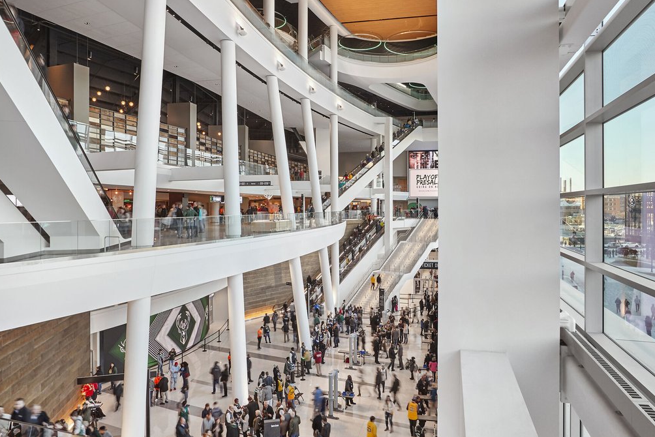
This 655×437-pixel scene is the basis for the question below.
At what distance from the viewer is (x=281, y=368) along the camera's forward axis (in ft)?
47.6

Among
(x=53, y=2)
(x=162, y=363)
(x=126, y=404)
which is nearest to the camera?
(x=126, y=404)

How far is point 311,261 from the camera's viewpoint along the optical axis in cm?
2572

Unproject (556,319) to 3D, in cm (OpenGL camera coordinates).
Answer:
(99, -44, -185)

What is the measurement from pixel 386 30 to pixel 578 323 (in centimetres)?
2185

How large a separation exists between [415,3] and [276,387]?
16.3 metres

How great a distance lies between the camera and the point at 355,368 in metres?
13.6

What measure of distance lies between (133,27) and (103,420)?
34.9ft

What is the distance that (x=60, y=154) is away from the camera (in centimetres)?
711

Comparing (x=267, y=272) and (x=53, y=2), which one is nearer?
(x=53, y=2)

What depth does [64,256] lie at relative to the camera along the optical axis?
6586 mm

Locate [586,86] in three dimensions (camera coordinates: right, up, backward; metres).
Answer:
(1.55, 0.79, -2.55)

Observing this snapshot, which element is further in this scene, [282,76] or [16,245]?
[282,76]

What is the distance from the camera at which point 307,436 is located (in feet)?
31.1

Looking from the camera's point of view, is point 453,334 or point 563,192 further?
point 563,192

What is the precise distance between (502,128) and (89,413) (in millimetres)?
11474

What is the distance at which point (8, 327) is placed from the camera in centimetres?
584

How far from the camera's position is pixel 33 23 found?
16.6 meters

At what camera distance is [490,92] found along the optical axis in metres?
1.86

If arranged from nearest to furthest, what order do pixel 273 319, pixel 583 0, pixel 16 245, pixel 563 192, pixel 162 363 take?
1. pixel 583 0
2. pixel 563 192
3. pixel 16 245
4. pixel 162 363
5. pixel 273 319

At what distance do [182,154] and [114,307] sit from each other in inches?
340

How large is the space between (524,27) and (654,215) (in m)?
1.00

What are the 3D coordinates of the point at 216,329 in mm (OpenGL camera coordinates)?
(-4793, -4853, -19633)
